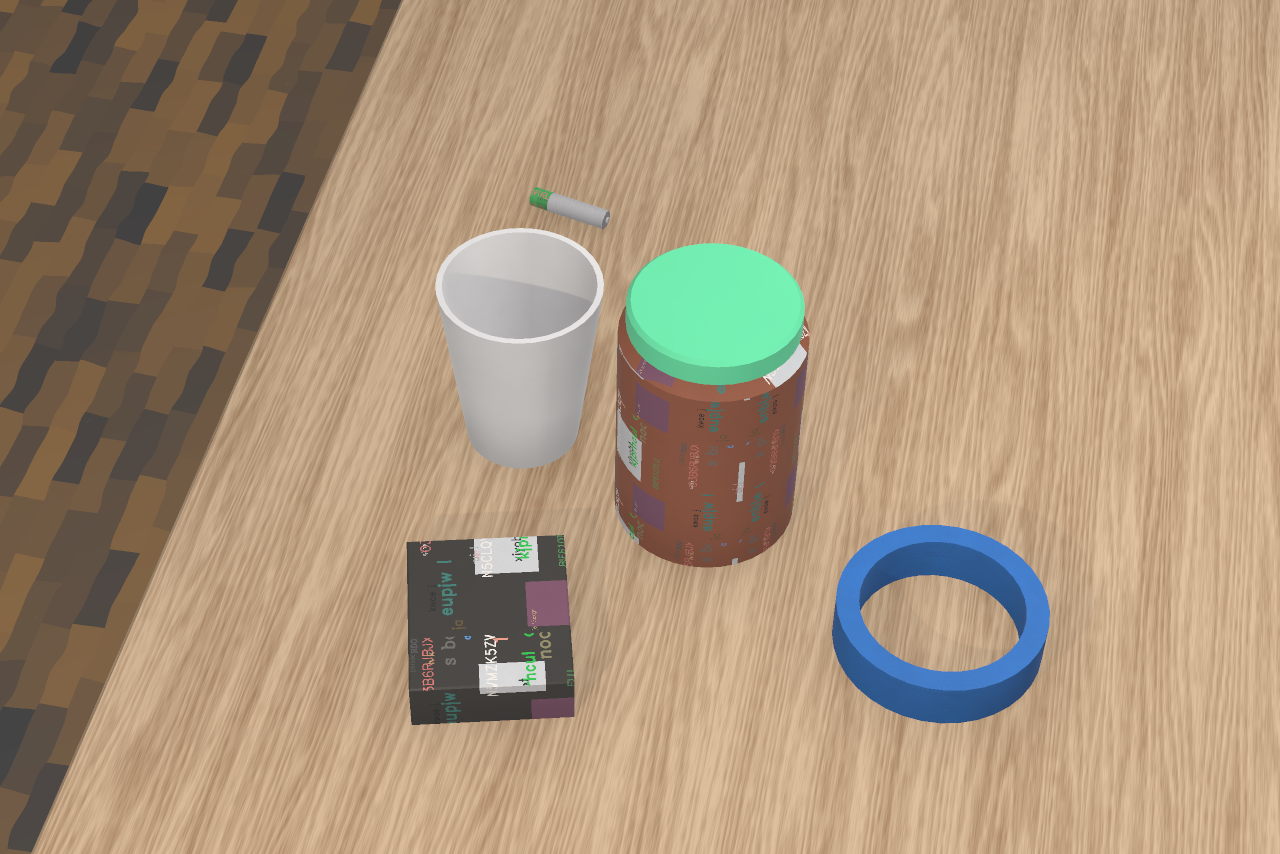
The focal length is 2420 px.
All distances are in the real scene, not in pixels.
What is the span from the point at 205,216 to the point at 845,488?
1648 mm

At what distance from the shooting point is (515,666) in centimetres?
106.8

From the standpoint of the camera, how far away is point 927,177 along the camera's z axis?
134.1 cm

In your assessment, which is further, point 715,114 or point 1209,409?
point 715,114

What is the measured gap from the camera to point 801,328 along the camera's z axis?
41.99 inches

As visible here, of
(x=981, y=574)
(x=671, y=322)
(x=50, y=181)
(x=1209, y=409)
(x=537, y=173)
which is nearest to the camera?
(x=671, y=322)

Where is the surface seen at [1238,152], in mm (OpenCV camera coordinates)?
(336, -154, 1361)

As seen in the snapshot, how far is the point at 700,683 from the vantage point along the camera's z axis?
43.17 inches

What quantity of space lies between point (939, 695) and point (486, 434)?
25.7cm

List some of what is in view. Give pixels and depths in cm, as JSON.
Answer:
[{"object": "jar", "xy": [709, 404], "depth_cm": 105.6}]

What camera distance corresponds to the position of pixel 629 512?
3.731 feet

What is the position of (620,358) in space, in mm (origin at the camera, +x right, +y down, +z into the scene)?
(-9, -31, 1081)

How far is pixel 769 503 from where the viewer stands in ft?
3.672

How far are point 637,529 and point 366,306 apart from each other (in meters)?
0.218

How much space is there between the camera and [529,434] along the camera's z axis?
1.163 metres

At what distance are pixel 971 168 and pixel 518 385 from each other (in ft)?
1.137

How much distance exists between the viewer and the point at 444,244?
129.5 centimetres

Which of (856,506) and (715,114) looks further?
(715,114)
